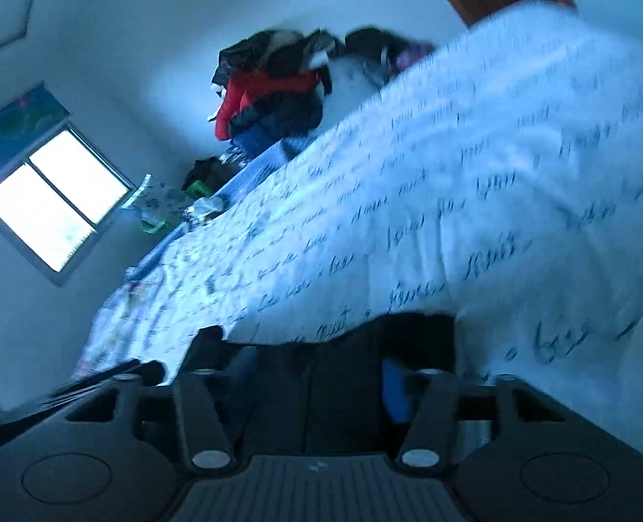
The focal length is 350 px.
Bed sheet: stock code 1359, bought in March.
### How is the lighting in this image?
Dim and bluish, with an overexposed window.

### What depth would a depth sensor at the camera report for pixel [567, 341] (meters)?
0.123 metres

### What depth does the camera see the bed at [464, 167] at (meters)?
0.270 metres

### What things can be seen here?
A bed with a script-printed sheet, a pile of clothes, a window, a dark cloth and a black gripper.

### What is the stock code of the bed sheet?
1359

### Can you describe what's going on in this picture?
The view is tilted across a bed covered in a pale sheet printed with cursive writing, with a dark piece of fabric lying near the black gripper at the bottom. A heap of clothes is piled up on the far side, and there is a bright window on the left.

